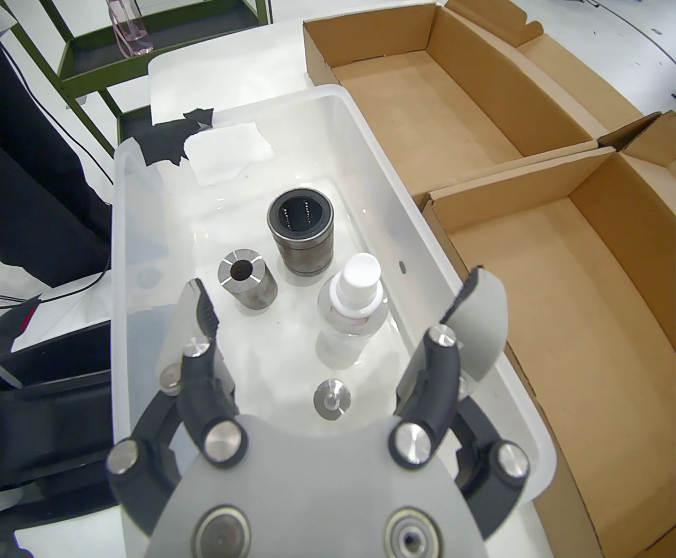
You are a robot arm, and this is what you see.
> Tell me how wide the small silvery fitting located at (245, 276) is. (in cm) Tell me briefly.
Roughly 3.5 cm.
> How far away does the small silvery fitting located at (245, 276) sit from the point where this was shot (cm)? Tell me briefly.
Estimated at 21.4 cm.
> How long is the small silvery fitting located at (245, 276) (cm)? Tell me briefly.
Estimated 5.6 cm.
